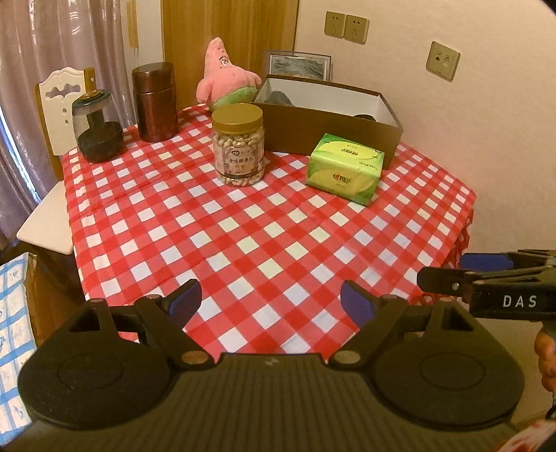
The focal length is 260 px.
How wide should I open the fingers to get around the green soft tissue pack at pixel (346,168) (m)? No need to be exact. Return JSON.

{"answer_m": 0.13}

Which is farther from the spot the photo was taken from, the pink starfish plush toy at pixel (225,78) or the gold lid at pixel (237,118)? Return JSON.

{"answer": "pink starfish plush toy"}

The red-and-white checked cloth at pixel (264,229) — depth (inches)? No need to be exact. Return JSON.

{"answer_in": 17}

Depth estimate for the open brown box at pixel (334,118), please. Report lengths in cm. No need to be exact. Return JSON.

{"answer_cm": 51}

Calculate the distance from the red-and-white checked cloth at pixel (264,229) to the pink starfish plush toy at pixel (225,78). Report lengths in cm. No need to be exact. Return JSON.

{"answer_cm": 47}

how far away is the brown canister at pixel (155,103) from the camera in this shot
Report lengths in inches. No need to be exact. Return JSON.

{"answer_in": 21}

